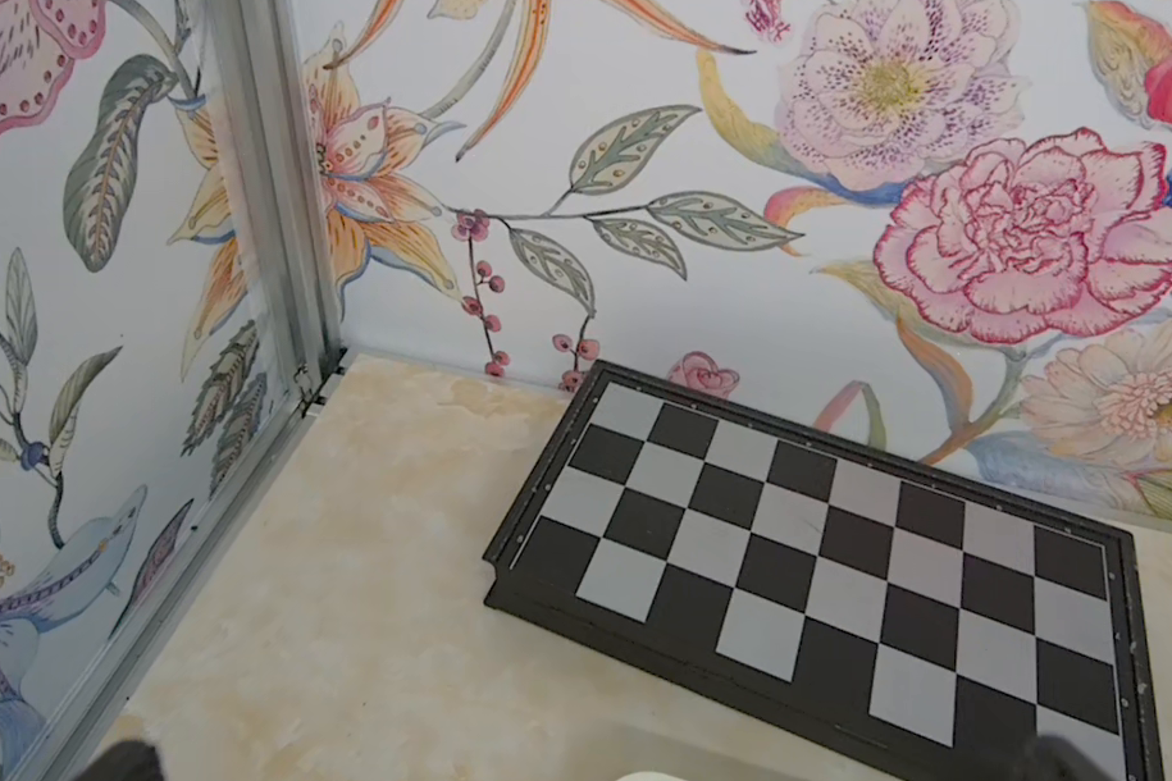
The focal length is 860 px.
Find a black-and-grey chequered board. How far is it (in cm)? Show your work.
Position in the image: (917, 617)
Edge pixels: (520, 496), (1152, 702)
Span in pixels = √((1152 - 520)² + (702 - 496)²) = 665 px
Actual span ≈ 31.2 cm
Distance from the camera = focal length · actual span / span in pixels = 860 · 31.2 / 665 = 40.3 cm
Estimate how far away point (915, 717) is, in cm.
38.4
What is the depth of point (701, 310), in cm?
54.6
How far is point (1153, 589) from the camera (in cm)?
48.5
